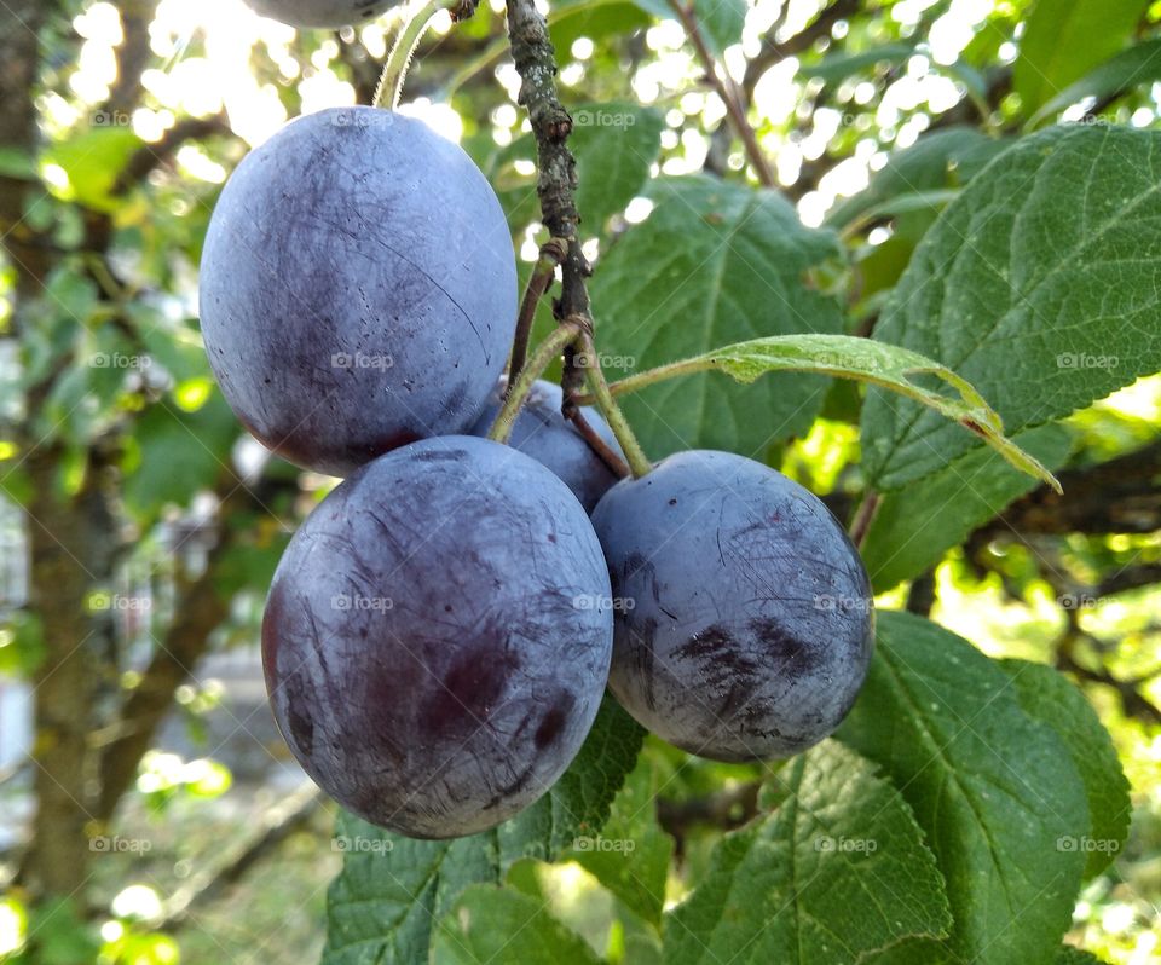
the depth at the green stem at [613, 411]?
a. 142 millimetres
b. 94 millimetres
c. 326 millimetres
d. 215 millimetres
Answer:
a. 142 millimetres
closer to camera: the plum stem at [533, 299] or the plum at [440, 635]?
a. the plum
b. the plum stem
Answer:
a. the plum
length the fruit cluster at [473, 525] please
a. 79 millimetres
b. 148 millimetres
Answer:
a. 79 millimetres
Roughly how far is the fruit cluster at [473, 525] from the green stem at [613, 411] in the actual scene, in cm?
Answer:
2.6 centimetres
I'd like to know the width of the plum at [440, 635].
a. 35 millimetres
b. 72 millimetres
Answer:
a. 35 millimetres
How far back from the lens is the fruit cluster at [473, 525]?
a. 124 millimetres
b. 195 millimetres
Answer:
a. 124 millimetres
